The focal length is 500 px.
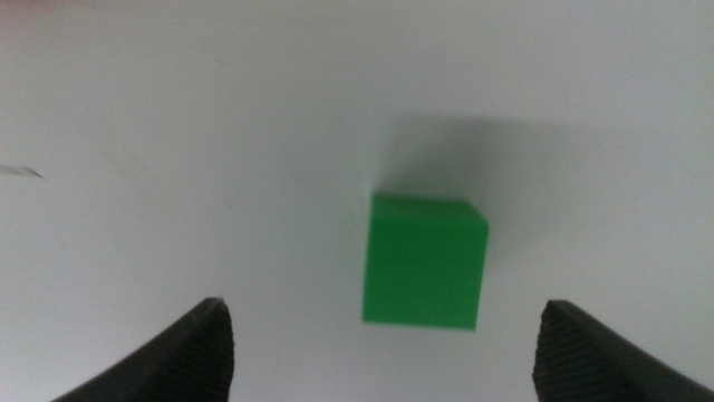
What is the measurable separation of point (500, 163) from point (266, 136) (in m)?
0.113

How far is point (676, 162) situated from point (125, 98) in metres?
0.262

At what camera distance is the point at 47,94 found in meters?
0.237

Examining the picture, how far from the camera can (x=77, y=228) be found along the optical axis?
0.249 metres

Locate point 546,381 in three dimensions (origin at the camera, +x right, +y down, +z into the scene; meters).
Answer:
(0.044, 0.040, 0.113)

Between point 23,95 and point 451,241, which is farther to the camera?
point 23,95

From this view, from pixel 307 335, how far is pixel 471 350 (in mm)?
85

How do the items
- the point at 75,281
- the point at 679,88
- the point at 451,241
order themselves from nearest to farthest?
the point at 451,241 → the point at 679,88 → the point at 75,281

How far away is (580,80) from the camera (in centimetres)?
23.4

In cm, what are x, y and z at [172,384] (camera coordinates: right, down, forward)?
(-3.0, 3.1, 8.7)

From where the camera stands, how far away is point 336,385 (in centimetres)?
26.6

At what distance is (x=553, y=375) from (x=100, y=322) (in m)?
0.228

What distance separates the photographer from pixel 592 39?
0.757ft

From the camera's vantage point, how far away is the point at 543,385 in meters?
0.114

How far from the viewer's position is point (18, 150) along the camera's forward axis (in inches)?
9.54

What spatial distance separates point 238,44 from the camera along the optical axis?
23.3 centimetres

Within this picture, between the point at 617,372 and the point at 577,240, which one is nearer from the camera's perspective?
the point at 617,372

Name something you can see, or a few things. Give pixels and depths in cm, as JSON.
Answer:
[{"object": "green cube", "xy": [425, 261], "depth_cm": 19.6}]
